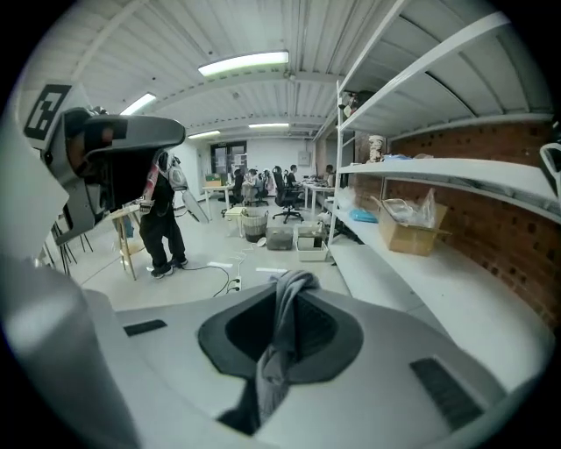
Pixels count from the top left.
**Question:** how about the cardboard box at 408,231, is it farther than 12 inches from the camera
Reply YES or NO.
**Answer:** YES

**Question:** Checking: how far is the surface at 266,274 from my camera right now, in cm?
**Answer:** 129.3 centimeters

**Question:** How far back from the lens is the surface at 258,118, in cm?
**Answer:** 355.8 centimeters

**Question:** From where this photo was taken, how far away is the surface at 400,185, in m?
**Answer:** 1.093 meters

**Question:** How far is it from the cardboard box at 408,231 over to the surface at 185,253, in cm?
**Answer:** 228.0 centimeters

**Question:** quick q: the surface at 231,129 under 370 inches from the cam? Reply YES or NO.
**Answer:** YES

